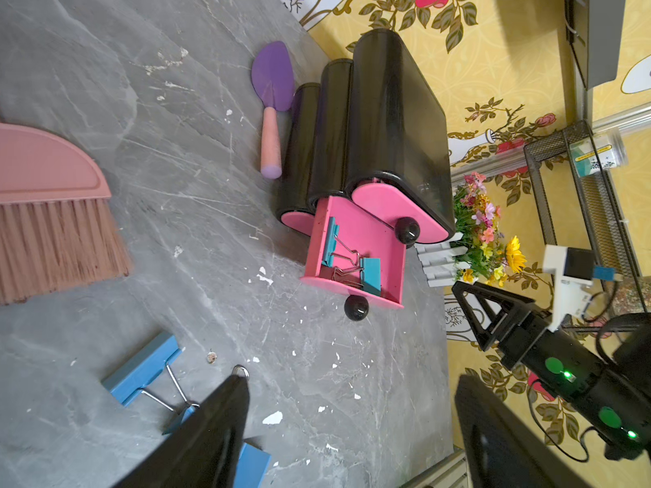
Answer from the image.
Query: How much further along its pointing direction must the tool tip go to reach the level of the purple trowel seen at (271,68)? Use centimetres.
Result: 39.2 centimetres
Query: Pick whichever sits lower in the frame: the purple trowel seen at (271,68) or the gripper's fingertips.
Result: the gripper's fingertips
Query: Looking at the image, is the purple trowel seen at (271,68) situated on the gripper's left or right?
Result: left
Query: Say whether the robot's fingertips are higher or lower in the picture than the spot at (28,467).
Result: higher
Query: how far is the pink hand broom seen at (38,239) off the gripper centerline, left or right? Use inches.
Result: 8.5 inches to the left
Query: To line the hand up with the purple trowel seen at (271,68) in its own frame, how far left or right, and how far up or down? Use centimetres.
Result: 11.0 centimetres to the left, 11.4 centimetres up
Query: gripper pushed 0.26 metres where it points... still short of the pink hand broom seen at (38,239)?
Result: nope
